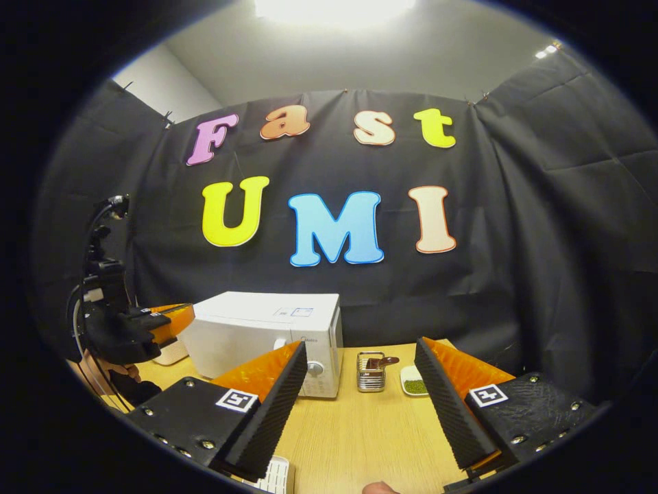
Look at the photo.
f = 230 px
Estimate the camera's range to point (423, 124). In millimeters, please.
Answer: 825 millimeters.
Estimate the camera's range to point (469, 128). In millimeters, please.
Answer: 800 millimeters.
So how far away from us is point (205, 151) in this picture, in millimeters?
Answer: 868 millimeters.
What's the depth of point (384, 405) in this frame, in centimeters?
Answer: 37.7 centimeters.
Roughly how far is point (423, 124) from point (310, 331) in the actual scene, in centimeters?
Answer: 105.8 centimeters.
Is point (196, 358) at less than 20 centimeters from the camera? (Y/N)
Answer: N.
